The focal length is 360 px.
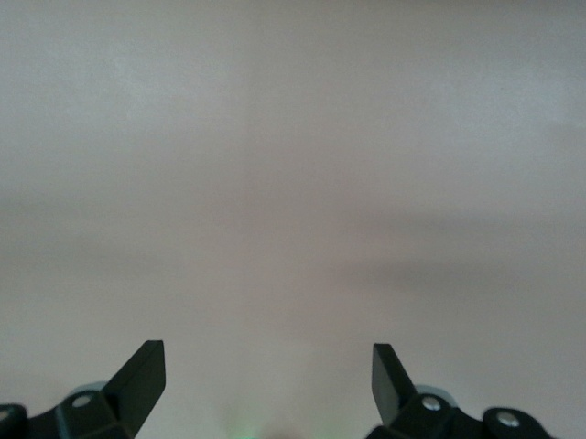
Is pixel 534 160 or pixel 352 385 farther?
pixel 352 385

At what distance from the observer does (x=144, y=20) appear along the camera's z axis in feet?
1.665

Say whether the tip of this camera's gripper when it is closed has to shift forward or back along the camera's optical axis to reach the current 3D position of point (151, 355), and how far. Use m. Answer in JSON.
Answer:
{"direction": "back", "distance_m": 0.028}

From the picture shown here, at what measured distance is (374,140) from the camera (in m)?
0.548

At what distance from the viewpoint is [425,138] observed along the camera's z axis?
0.547 m

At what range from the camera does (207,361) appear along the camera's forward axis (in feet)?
2.088

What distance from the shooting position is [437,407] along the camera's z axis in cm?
10.0

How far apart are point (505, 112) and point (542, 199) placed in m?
0.157

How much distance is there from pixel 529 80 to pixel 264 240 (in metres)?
0.474

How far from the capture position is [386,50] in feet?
1.697

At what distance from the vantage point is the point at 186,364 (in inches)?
25.10

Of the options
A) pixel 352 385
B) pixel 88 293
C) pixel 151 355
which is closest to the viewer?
pixel 151 355

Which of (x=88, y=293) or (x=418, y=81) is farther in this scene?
(x=88, y=293)

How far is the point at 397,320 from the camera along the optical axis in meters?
0.616

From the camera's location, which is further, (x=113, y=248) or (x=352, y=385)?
(x=352, y=385)

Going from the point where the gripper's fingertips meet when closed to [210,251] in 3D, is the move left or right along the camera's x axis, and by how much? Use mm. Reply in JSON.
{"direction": "left", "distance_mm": 130}

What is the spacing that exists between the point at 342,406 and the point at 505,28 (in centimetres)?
68.0

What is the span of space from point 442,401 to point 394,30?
53.5cm

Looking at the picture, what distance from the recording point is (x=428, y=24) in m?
0.509

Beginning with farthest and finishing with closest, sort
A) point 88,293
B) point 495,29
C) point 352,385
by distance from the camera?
point 352,385 → point 88,293 → point 495,29

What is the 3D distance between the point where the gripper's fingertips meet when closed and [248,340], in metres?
0.492

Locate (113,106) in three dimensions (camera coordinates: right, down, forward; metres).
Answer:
(-0.277, -0.174, 0.535)

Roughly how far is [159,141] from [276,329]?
36.8 centimetres

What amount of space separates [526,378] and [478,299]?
0.190m

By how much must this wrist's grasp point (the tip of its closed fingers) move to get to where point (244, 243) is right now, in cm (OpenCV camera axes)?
(-7.4, -2.2, 42.1)

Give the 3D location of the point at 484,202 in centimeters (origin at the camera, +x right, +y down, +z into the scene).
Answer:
(30.6, -3.0, 56.9)

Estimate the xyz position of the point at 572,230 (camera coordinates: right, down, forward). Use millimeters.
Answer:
(459, 17, 580)
